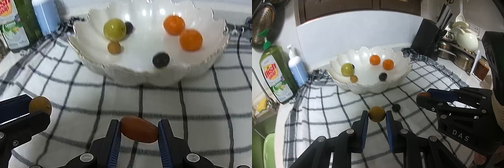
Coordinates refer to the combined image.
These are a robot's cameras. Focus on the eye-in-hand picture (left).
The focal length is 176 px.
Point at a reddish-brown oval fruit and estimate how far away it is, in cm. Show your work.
Pixel: (139, 129)
Endpoints: (135, 141), (142, 118)
Apparent size = √((142 - 135)² + (141 - 118)²) = 24 px
True size ≈ 1.7 cm
Depth = focal length × true size / apparent size = 176 × 1.7 / 24 = 12.5 cm
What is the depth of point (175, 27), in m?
0.358
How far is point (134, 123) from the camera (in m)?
0.120
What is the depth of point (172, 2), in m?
0.422
